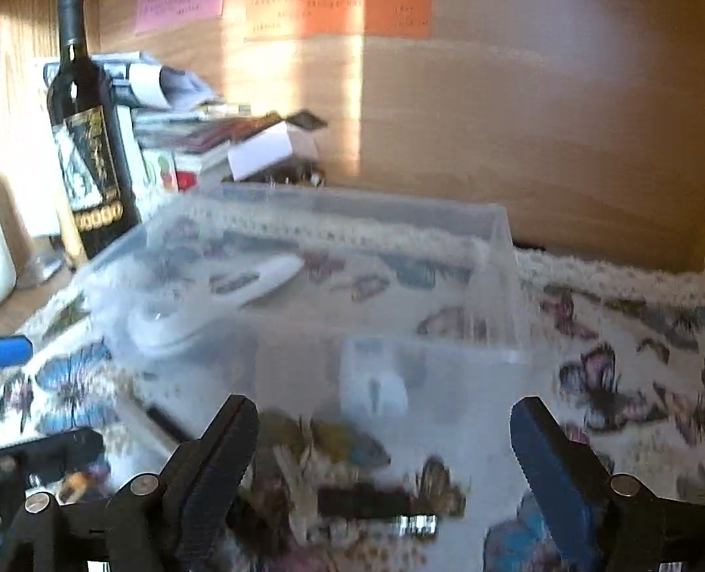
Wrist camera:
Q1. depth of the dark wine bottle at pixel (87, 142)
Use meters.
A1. about 0.298 m

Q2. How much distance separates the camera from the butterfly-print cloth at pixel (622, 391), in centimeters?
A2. about 21.5 cm

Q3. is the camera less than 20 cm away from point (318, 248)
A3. nope

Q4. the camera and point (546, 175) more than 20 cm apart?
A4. yep

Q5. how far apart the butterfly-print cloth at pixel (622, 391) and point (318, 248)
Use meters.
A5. about 0.278 m

